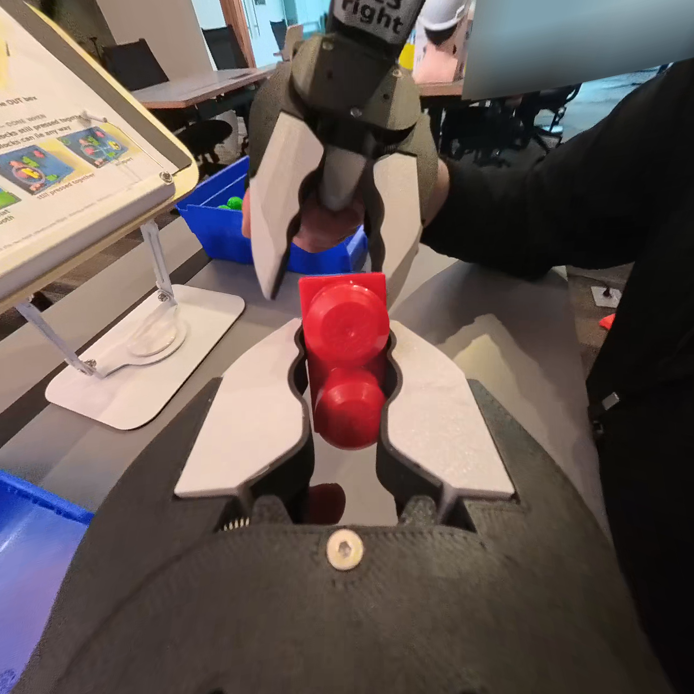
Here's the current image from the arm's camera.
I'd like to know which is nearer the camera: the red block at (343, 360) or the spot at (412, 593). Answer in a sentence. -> The spot at (412, 593) is closest.
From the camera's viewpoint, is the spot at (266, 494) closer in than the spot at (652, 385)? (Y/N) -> Y
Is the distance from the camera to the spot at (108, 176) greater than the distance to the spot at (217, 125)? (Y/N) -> N
